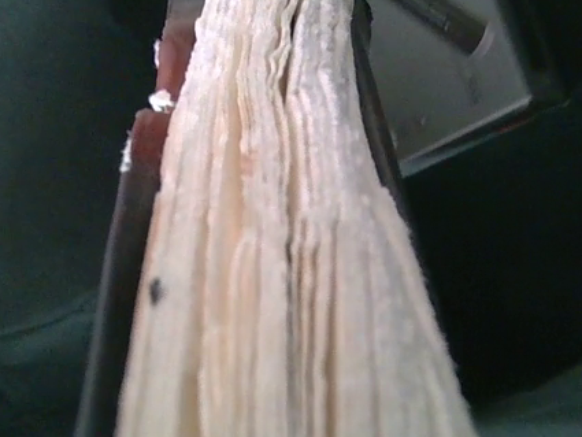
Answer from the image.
How far into the scene is the spot at pixel (285,214), counting from the camera?

6.9 cm

The spot at pixel (296,250) — depth?

6.6 cm

Find the distance between the spot at pixel (482,14) and the camera.

19.6 cm

Depth comparison between the spot at pixel (423,130) and the spot at pixel (322,325): which is farther?

the spot at pixel (423,130)

